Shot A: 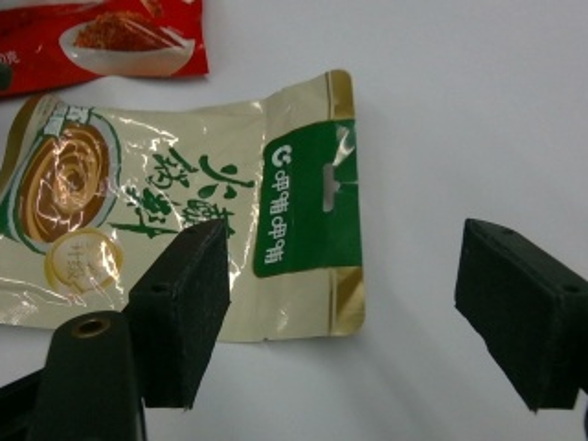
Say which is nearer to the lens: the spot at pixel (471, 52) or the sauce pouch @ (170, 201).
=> The sauce pouch @ (170, 201).
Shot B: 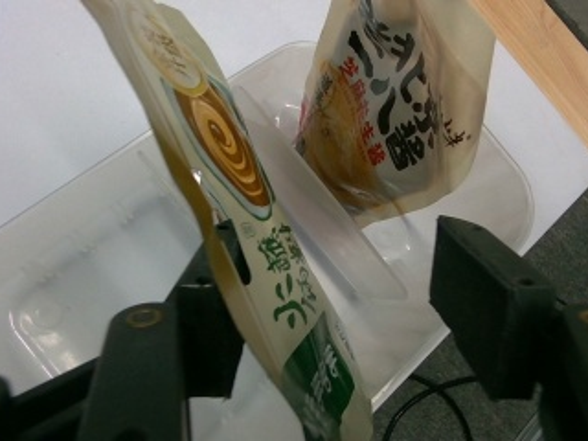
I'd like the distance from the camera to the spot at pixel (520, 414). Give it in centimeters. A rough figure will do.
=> 91 cm.
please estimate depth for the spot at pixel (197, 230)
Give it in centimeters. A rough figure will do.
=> 23 cm.
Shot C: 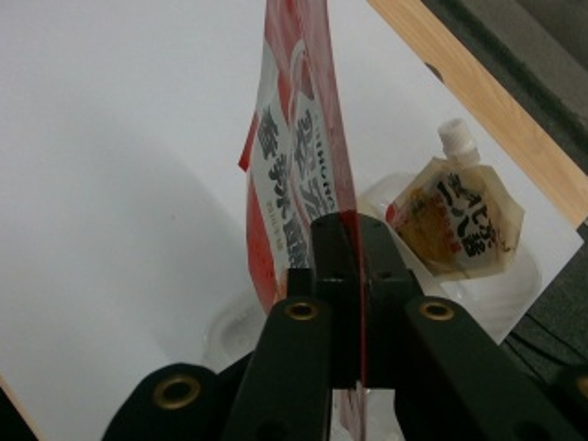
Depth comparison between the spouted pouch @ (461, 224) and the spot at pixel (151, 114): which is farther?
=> The spot at pixel (151, 114).
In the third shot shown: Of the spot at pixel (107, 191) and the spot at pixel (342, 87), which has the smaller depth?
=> The spot at pixel (107, 191).
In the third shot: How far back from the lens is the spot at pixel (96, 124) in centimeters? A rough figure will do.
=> 37 cm.
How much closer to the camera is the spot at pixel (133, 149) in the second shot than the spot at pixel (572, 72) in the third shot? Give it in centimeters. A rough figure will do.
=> 116 cm.
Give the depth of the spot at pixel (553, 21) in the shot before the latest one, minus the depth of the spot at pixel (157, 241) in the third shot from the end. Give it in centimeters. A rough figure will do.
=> 16 cm.
